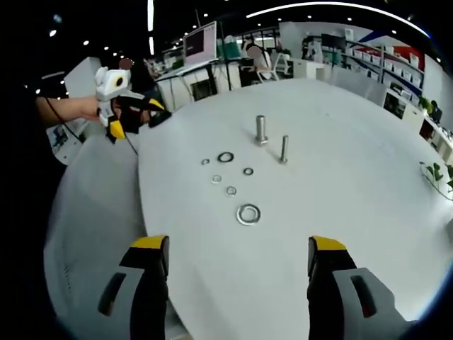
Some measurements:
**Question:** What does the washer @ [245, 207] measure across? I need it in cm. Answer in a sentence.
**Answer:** The width across the washer @ [245, 207] works out to 3.5 cm.

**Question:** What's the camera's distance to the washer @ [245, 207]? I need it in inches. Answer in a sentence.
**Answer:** The washer @ [245, 207] lies at roughly 8.6 in from the camera.

